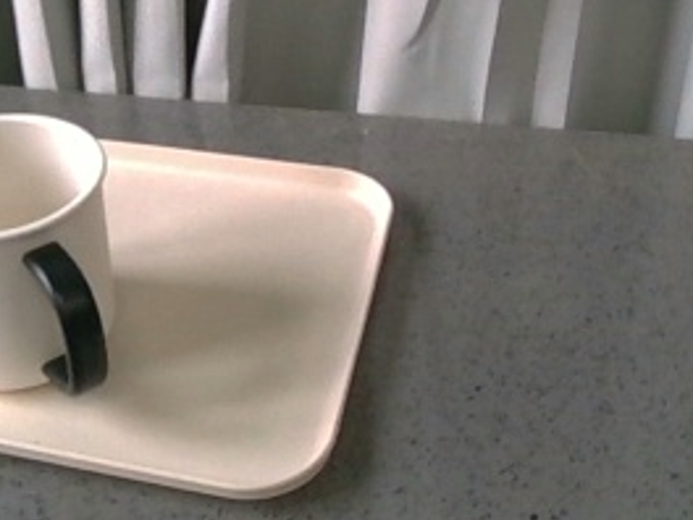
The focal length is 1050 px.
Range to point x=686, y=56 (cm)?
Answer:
60.8 centimeters.
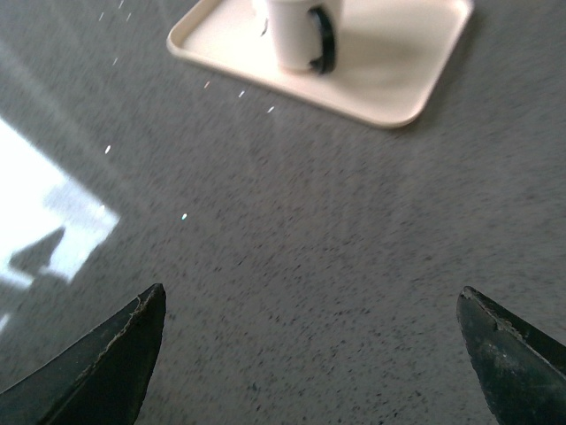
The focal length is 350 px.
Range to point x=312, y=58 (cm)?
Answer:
36.2 centimeters.
